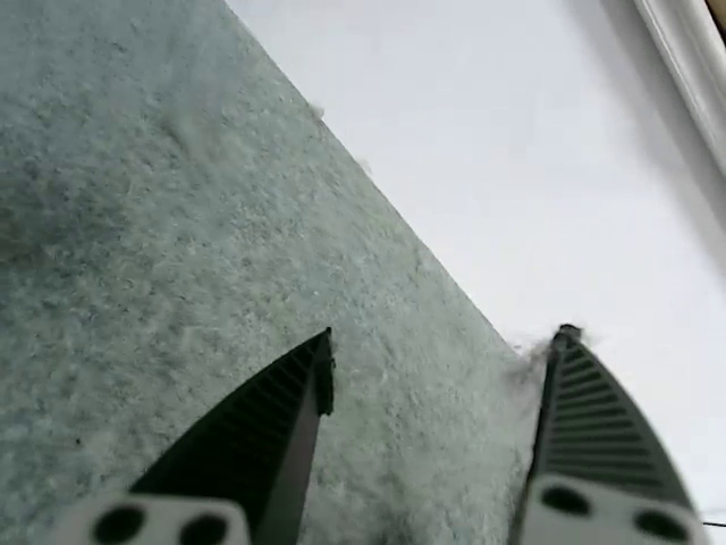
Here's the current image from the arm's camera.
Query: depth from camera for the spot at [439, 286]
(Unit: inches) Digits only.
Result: 18.3
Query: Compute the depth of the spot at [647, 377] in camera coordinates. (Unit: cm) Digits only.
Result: 52.9
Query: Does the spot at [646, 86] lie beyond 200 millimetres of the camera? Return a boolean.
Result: true
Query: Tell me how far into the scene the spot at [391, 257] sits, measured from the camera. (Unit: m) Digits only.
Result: 0.417
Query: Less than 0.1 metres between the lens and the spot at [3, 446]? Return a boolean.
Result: false
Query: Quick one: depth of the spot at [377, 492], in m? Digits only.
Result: 0.274
